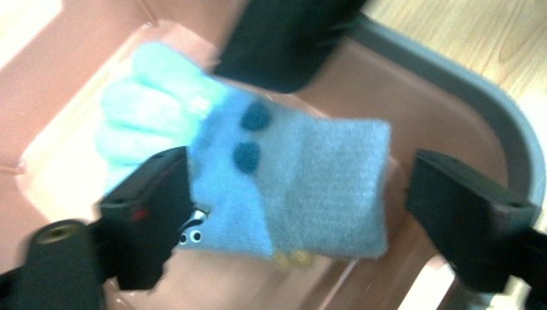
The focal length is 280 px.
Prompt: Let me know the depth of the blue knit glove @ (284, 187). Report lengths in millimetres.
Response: 119mm

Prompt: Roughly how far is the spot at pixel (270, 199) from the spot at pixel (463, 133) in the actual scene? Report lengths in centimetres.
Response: 9cm

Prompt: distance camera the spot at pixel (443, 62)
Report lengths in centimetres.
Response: 10cm

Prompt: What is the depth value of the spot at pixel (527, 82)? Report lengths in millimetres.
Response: 188mm

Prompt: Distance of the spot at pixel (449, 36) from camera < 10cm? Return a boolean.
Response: False

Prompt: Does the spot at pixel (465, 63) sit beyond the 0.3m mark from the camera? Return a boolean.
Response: False

